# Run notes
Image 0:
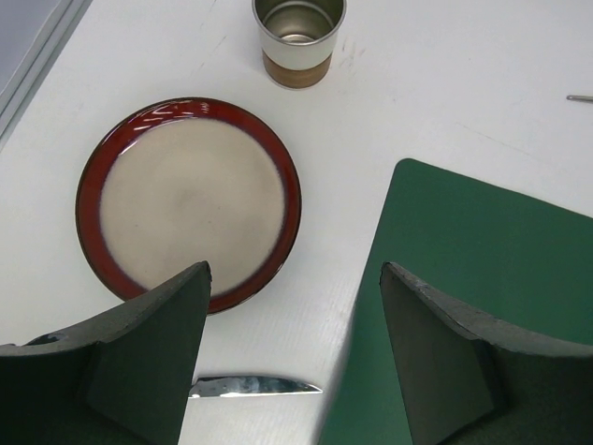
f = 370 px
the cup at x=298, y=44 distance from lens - 29.6 centimeters.
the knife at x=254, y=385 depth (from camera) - 32.4 centimeters.
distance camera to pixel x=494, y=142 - 37.1 centimeters.
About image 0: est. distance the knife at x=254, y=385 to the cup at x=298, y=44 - 29.1 centimeters.
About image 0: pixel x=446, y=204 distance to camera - 35.8 centimeters.
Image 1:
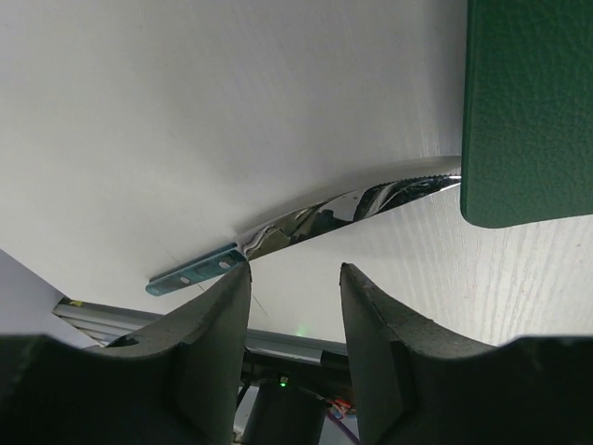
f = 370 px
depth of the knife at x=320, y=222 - 15.1 centimeters.
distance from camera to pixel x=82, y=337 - 47.7 centimeters.
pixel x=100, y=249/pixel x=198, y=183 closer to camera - Pixel x=198, y=183.
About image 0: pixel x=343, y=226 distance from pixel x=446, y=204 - 10.4 centimeters.
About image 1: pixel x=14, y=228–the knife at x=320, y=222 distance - 26.1 centimeters.
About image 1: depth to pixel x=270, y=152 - 13.7 centimeters.
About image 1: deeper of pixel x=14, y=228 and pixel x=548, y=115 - Pixel x=14, y=228.
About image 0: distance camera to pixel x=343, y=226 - 35.1 centimeters.
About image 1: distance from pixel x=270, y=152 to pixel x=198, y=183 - 4.5 centimeters.
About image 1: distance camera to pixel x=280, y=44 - 10.4 centimeters.
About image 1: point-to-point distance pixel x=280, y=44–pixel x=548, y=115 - 7.1 centimeters.
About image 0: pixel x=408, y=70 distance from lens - 38.2 centimeters.
